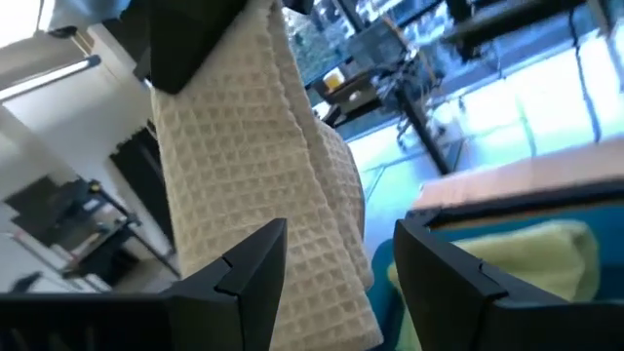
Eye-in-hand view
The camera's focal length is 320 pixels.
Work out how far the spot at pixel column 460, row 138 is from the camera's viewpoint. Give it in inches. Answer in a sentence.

The depth of the spot at pixel column 460, row 138 is 89.5 in.

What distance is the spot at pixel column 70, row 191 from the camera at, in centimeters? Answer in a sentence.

Along the camera's viewing axis, the spot at pixel column 70, row 191 is 249.5 cm out.

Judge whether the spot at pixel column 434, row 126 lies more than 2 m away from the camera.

Yes

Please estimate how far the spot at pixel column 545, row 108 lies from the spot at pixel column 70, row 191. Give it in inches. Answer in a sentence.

Going straight from the spot at pixel column 545, row 108 to the spot at pixel column 70, row 191 covers 137.1 in.

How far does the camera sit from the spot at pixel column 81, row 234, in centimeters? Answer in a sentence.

Looking through the camera, the spot at pixel column 81, row 234 is about 257.3 cm away.

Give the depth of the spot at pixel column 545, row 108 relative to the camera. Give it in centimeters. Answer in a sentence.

The spot at pixel column 545, row 108 sits 195.9 cm from the camera.

